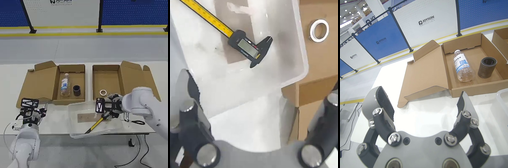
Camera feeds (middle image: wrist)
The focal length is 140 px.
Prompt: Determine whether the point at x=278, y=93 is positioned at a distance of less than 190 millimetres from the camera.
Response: no

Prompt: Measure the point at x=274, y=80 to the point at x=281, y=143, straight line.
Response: 253 millimetres

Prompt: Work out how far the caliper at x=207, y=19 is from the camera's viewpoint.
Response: 218 millimetres

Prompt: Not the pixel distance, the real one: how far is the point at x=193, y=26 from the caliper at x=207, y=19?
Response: 30 millimetres

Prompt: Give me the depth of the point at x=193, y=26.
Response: 226 millimetres

